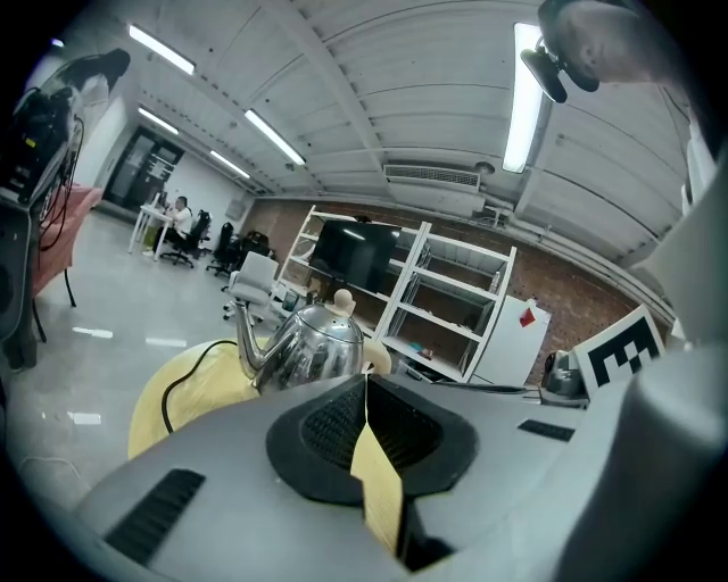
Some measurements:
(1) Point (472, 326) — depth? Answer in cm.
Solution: I'd say 176.3cm.
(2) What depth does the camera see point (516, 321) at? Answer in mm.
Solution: Roughly 1286mm.
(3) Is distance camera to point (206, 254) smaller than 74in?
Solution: no
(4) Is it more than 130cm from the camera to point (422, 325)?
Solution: yes
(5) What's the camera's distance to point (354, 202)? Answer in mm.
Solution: Approximately 3212mm.
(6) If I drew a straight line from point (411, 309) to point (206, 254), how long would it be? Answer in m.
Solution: About 5.220m, straight-line.
